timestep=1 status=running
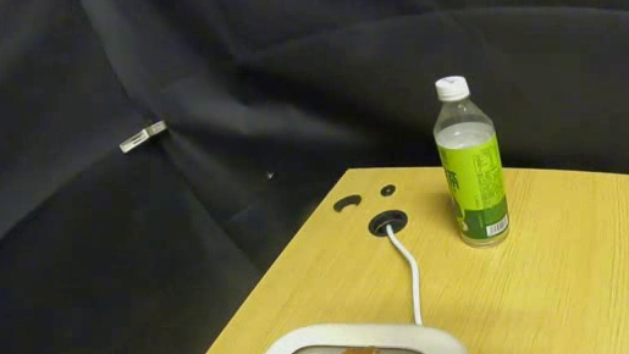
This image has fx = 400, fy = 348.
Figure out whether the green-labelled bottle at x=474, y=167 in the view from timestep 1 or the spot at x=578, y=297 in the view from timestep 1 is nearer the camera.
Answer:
spot at x=578, y=297 in the view from timestep 1
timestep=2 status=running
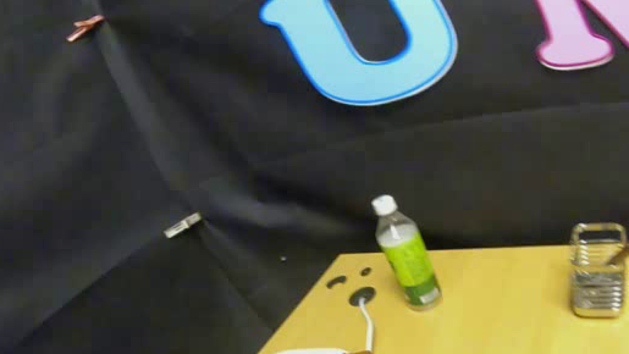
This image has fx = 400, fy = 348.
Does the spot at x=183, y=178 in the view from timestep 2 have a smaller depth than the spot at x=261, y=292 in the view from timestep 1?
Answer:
No.
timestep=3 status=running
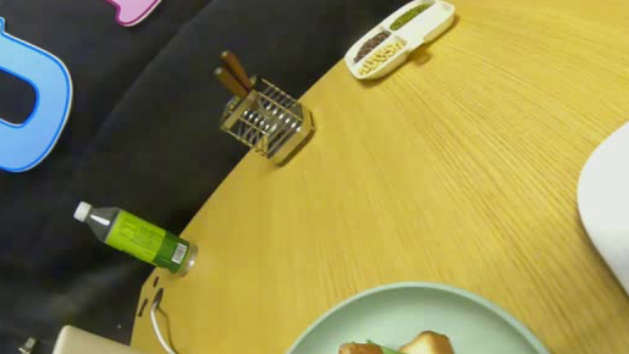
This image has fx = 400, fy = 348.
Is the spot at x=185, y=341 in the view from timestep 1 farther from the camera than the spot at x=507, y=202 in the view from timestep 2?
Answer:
Yes.
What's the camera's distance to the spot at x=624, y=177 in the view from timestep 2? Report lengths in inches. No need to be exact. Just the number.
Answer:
20
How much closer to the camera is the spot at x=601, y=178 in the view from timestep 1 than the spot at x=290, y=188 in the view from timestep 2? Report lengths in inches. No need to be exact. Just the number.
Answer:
20
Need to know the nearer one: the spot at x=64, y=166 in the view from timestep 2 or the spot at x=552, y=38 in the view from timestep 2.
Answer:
spot at x=552, y=38 in the view from timestep 2
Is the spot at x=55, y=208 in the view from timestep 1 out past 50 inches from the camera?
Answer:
No.
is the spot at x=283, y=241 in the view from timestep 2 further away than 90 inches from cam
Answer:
No.
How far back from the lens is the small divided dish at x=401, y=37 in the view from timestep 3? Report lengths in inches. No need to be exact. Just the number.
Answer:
17
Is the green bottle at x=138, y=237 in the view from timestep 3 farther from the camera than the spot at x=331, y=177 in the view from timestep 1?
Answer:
No.
